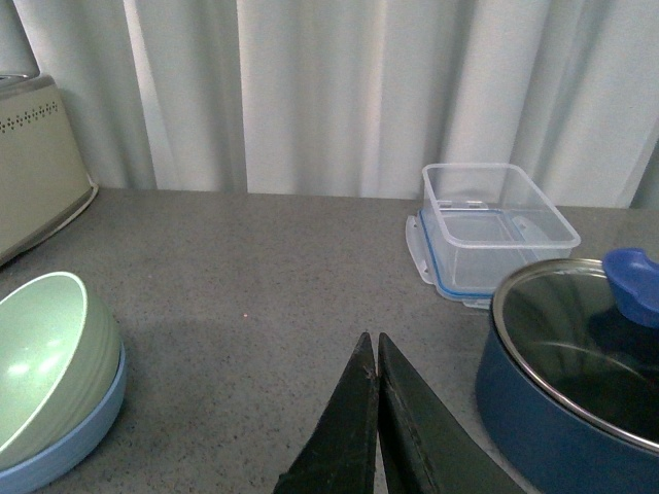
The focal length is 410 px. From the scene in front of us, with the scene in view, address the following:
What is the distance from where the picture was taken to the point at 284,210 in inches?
24.17

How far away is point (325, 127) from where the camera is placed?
61.5 centimetres

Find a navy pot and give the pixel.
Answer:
(577, 382)

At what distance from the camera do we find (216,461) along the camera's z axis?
0.28 m

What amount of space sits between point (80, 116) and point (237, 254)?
33.9cm

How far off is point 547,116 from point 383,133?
0.24 m

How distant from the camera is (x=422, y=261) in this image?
481 millimetres

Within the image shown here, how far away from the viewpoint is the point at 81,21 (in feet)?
1.78

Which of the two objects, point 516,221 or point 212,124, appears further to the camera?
point 212,124

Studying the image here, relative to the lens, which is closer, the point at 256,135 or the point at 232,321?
the point at 232,321

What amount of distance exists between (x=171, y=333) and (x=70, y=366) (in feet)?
0.52

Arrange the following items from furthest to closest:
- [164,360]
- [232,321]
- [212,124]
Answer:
1. [212,124]
2. [232,321]
3. [164,360]

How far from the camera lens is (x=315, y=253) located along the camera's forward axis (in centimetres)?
51.2

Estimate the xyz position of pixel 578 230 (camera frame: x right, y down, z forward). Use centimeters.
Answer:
(34.8, -3.1, 57.1)

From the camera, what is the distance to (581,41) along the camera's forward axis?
20.78 inches

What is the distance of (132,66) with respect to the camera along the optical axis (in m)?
0.57

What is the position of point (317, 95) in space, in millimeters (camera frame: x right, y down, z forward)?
(-18, -226, 590)

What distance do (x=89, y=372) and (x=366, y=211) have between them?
437mm
